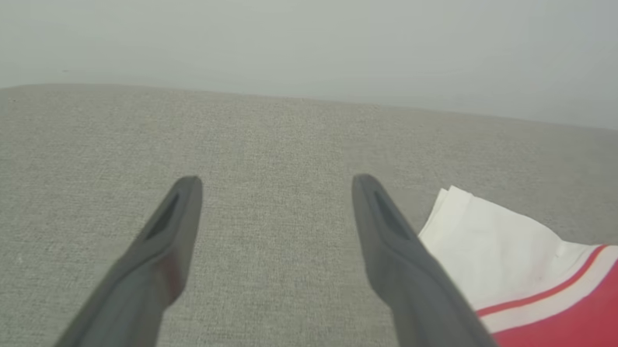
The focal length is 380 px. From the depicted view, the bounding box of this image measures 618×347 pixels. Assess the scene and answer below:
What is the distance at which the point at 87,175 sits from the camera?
0.949ft

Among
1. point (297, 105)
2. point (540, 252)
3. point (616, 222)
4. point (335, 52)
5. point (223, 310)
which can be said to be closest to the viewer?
point (223, 310)

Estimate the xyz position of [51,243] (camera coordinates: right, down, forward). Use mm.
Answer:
(-166, 45, 237)

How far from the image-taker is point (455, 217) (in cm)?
26.3

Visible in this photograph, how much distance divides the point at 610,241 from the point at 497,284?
12.7cm

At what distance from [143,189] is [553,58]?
2.010 ft

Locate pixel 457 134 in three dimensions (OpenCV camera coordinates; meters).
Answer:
(0.153, -0.041, 0.402)

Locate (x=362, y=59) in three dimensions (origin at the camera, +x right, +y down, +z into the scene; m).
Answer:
(0.080, -0.174, 0.576)

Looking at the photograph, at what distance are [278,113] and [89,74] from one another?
14.56 inches

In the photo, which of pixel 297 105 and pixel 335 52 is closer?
pixel 297 105

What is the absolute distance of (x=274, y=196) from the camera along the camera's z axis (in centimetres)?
29.1

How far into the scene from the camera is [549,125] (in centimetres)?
45.1

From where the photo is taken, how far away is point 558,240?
0.917 ft

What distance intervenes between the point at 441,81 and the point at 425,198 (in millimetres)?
355

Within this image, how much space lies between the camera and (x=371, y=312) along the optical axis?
225 mm

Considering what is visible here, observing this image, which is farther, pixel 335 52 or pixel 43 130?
pixel 335 52

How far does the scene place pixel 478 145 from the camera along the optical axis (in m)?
0.389

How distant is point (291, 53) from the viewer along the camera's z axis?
0.567 metres

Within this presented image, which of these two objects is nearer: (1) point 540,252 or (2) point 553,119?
(1) point 540,252

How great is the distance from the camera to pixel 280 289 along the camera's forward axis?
23.0 centimetres

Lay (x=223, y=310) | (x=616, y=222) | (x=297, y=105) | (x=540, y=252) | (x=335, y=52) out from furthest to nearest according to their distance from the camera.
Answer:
(x=335, y=52), (x=297, y=105), (x=616, y=222), (x=540, y=252), (x=223, y=310)

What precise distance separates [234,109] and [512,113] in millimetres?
479

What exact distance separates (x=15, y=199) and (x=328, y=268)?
0.230 meters
